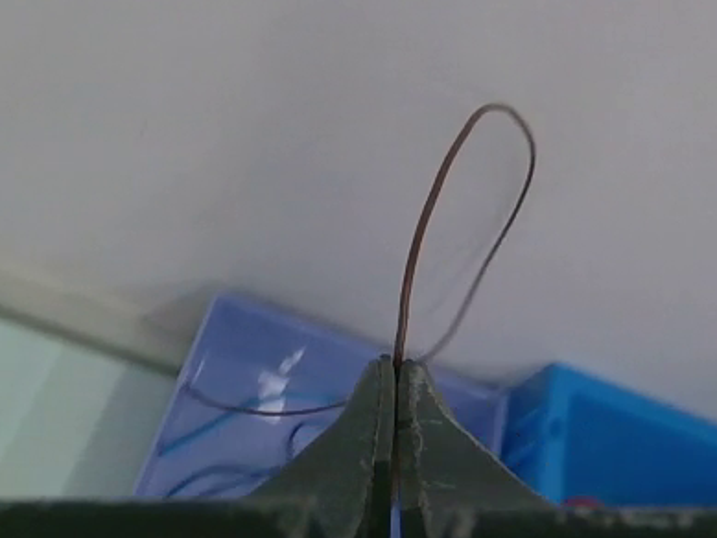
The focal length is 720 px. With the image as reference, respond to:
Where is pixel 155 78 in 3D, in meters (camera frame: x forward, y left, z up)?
(0.266, 0.073, 0.070)

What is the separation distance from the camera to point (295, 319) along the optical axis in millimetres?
379

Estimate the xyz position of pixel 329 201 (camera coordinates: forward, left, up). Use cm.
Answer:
(30.0, 1.2, 2.9)

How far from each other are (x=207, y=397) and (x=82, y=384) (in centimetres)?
6.8

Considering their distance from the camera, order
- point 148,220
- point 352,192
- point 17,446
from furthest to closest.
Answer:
point 17,446, point 148,220, point 352,192

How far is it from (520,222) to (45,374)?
0.27 m

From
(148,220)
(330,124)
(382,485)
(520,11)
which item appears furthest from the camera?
(148,220)

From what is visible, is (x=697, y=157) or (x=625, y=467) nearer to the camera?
(x=697, y=157)

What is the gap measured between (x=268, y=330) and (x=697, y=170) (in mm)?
231

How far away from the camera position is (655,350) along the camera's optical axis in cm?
33.0

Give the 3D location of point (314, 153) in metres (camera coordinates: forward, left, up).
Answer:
(0.279, 0.017, 0.045)

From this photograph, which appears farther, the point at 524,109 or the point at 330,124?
the point at 330,124

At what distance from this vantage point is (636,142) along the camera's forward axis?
23.4 centimetres

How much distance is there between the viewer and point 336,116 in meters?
0.26

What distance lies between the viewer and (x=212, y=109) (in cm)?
27.2

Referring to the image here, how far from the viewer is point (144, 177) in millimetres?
318

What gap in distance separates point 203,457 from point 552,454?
0.615 ft

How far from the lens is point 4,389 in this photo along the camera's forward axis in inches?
15.24

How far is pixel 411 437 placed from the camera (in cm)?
10.1

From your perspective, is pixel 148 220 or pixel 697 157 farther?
pixel 148 220

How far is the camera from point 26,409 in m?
0.39

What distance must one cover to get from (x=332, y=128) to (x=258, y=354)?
0.18m

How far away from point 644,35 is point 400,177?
105mm
